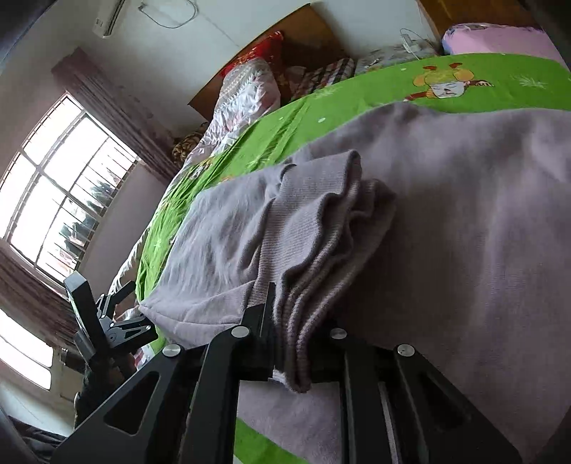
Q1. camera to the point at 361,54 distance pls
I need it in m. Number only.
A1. 0.969

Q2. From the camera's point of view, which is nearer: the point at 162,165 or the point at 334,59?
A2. point at 334,59

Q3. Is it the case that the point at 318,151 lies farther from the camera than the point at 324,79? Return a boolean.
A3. false

